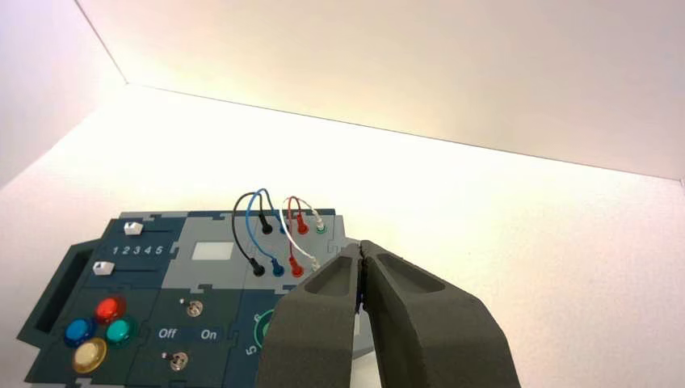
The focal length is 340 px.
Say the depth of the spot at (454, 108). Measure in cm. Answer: roughly 56 centimeters
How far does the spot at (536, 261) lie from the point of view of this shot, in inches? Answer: roughly 17 inches
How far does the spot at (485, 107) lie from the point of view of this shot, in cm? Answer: roughly 54 centimeters
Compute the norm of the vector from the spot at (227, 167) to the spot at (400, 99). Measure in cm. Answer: roughly 32 centimeters
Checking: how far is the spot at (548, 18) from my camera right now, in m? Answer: roughly 0.42 meters
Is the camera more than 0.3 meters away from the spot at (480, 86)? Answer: yes
